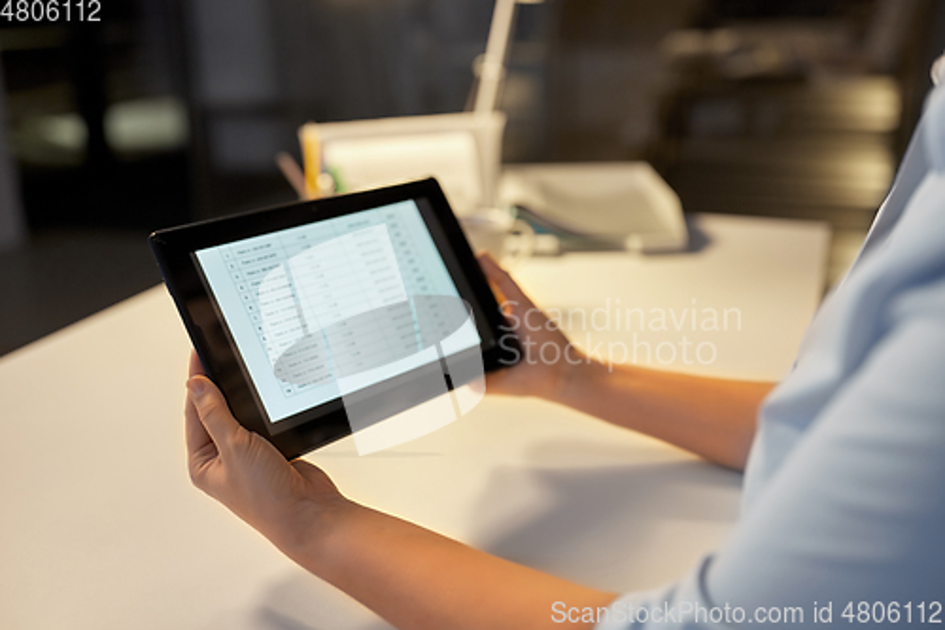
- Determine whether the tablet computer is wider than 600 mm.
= no
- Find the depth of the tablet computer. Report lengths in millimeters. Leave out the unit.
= 848
